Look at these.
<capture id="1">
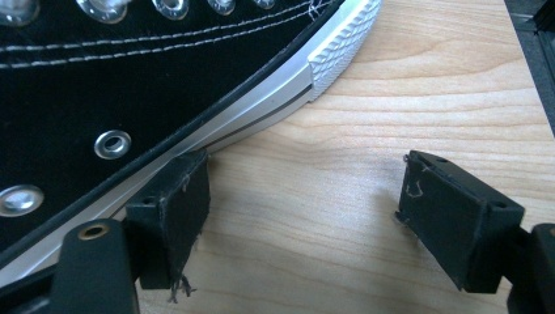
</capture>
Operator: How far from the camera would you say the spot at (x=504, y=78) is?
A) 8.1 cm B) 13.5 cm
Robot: B) 13.5 cm
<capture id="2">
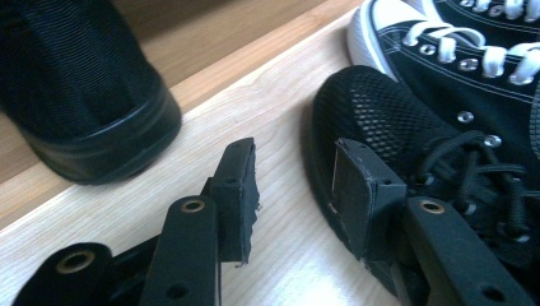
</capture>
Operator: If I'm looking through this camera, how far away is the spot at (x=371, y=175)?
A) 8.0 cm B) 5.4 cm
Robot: A) 8.0 cm
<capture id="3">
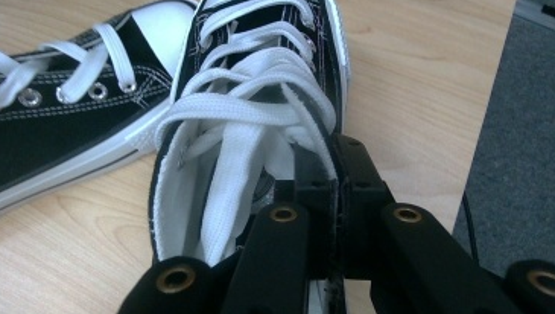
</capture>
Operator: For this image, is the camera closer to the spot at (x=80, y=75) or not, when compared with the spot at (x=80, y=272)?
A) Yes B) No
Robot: A) Yes
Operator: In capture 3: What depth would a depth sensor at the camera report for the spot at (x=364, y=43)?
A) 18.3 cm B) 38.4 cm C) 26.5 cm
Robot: C) 26.5 cm
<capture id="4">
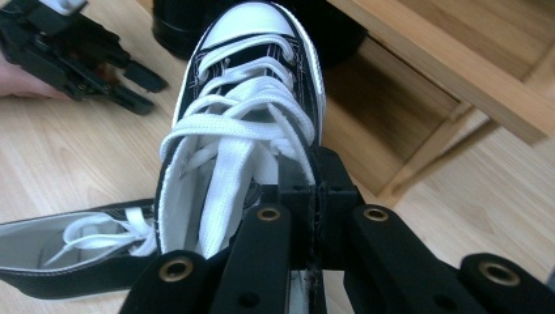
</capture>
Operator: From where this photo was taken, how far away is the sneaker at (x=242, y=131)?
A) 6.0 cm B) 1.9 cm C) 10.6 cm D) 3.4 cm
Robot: C) 10.6 cm
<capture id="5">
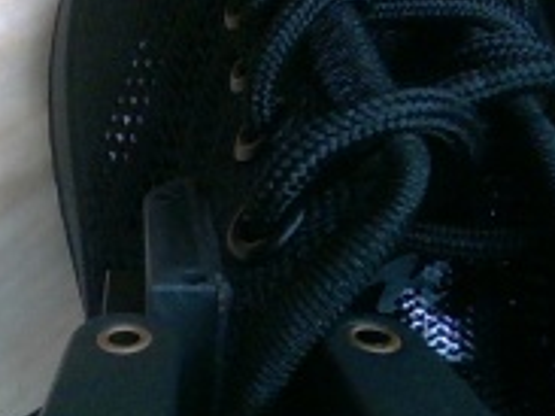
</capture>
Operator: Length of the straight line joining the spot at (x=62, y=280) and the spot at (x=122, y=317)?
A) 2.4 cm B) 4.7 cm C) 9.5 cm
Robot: C) 9.5 cm
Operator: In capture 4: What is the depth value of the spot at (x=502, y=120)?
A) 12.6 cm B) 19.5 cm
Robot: A) 12.6 cm
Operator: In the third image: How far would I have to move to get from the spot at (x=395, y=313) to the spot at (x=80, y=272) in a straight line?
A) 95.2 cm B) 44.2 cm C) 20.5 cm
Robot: C) 20.5 cm
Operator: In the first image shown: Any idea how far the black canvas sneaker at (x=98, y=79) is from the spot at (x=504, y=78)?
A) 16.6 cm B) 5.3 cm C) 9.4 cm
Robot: A) 16.6 cm
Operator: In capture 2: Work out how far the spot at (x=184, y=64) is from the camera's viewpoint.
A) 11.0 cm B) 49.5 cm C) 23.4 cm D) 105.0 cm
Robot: C) 23.4 cm
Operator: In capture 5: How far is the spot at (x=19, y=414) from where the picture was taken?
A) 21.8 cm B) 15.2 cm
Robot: B) 15.2 cm
